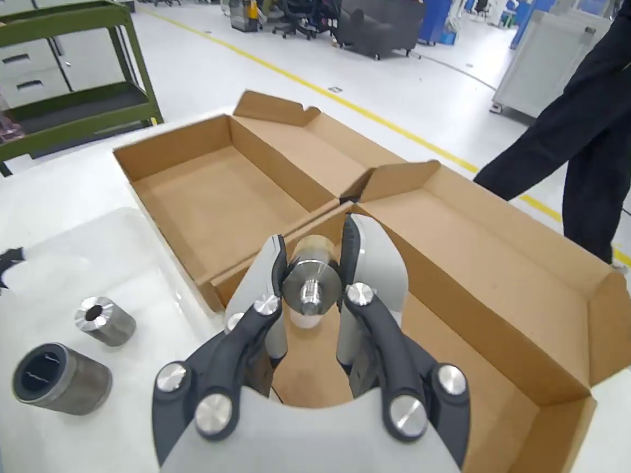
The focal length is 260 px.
- the small silver bushing est. width (meters): 0.04
- longest extent of the small silver bushing (meters): 0.06
- the small silver bushing observed depth (meters): 0.25
